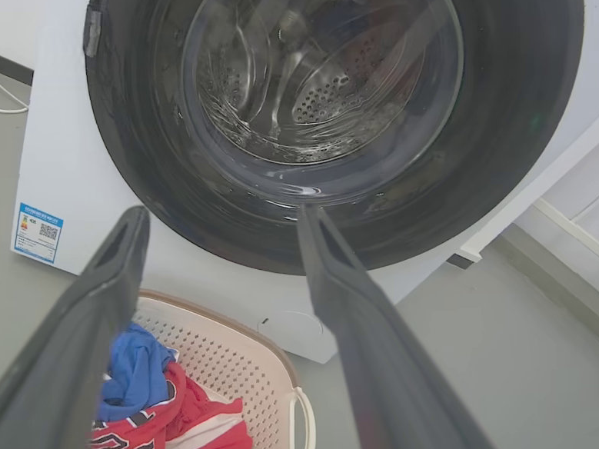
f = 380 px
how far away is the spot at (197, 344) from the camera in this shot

The camera is 22.8 inches from the spot at (197, 344).

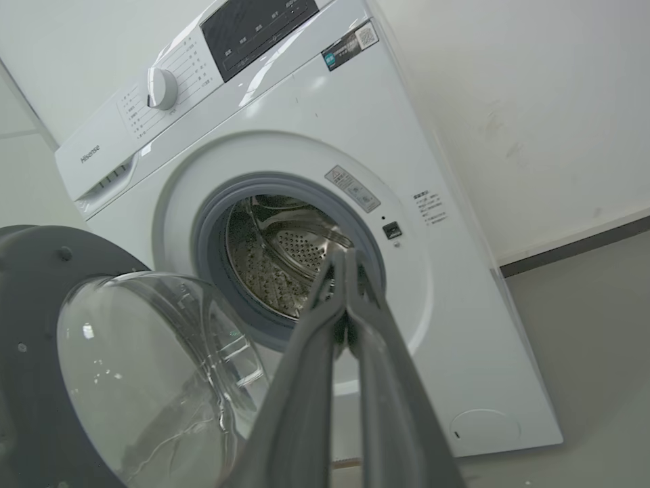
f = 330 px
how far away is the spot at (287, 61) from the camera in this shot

The camera is 16.3 inches from the spot at (287, 61).

